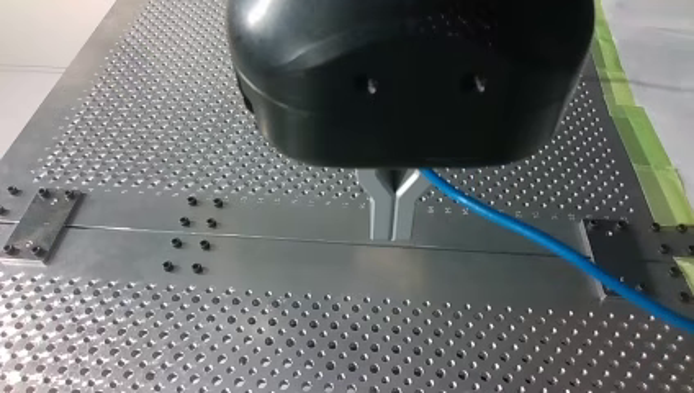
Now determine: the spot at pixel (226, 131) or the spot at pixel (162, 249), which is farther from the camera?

The spot at pixel (226, 131)

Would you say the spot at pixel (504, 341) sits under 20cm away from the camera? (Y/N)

N

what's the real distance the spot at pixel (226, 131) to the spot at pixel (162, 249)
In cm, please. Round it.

19cm

